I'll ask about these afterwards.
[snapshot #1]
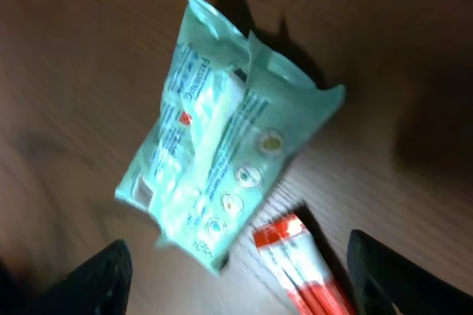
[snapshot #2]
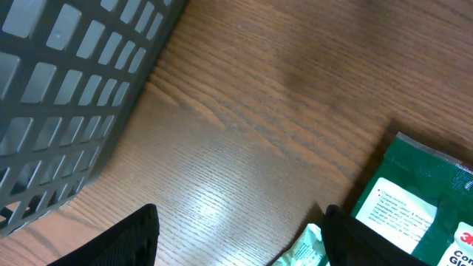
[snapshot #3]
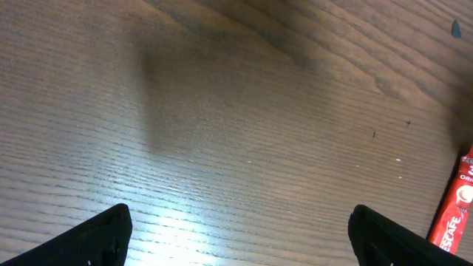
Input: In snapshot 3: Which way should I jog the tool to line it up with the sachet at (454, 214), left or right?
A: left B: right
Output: B
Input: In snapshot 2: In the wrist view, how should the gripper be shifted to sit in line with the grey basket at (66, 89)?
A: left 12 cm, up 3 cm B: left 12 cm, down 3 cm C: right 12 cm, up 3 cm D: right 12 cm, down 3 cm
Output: A
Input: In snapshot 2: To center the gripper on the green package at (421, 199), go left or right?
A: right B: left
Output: A
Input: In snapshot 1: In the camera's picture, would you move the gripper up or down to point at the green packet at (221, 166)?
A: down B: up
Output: B
